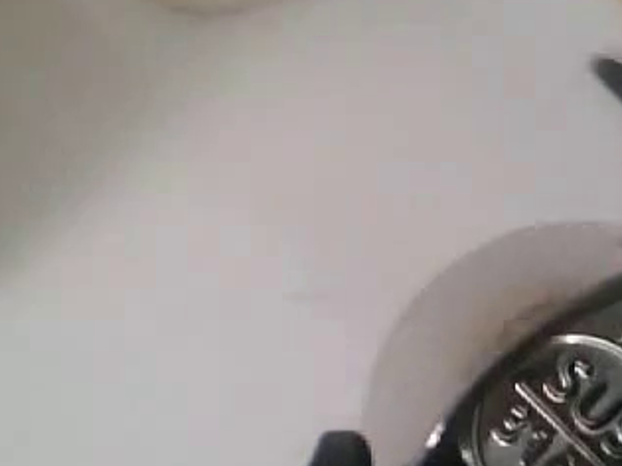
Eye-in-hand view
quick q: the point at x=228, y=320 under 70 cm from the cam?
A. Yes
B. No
A.
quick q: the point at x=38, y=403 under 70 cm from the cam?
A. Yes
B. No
A.
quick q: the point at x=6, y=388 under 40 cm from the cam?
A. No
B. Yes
B.
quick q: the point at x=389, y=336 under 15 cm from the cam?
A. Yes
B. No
B.
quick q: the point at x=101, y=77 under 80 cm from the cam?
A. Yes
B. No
A.
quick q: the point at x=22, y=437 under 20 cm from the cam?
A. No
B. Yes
A.
